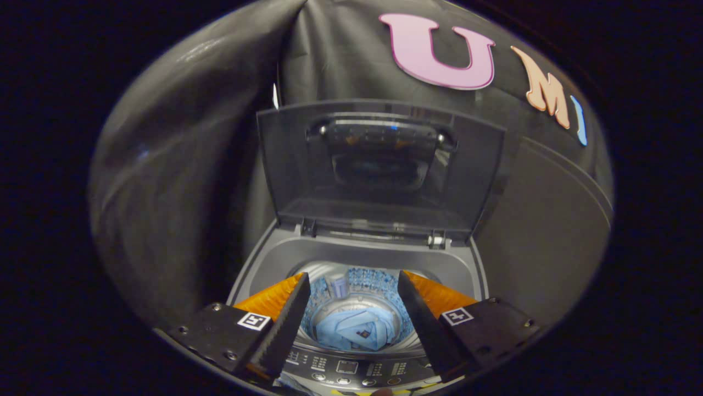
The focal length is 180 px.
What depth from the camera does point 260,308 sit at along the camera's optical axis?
80 mm

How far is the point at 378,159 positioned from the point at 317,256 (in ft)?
0.686

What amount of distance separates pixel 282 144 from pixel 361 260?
243mm

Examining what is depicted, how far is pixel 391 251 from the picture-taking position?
0.882ft

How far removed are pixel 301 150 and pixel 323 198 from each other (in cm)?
9.1

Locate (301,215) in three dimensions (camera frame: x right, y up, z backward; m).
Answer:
(-0.094, -0.020, -0.299)

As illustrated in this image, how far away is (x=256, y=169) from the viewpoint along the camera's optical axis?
0.346 m

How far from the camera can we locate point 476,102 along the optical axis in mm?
298

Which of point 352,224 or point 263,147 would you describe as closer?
point 263,147

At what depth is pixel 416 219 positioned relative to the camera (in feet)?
0.917

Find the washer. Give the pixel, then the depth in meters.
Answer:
(274, 258), 0.263 meters

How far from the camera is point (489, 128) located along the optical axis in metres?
0.171

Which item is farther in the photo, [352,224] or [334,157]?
[352,224]

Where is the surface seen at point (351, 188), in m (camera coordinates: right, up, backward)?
(-0.008, 0.028, -0.265)

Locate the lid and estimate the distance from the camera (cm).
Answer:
(379, 165), 23.5 cm

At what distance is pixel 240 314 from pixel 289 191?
241 millimetres

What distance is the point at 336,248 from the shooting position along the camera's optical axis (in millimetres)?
281

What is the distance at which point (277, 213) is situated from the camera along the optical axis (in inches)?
11.95

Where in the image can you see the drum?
[360,280]

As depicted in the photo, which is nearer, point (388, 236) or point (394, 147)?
point (394, 147)

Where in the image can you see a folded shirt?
(357, 330)

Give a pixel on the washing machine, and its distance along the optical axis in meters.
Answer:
(362, 258), 0.284 meters
